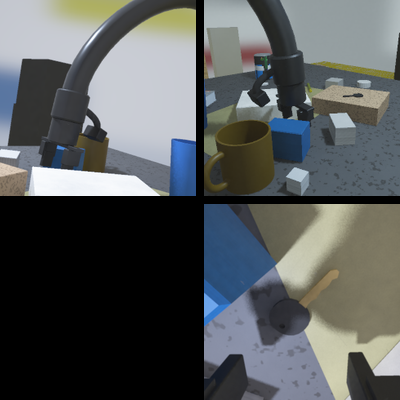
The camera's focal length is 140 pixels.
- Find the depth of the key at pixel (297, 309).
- 9.2 cm
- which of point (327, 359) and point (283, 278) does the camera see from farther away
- point (327, 359)
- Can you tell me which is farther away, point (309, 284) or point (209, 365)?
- point (209, 365)
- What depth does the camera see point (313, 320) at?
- 9.9 cm
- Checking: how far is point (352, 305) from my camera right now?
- 9.3 cm
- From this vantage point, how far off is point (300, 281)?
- 8.8 cm
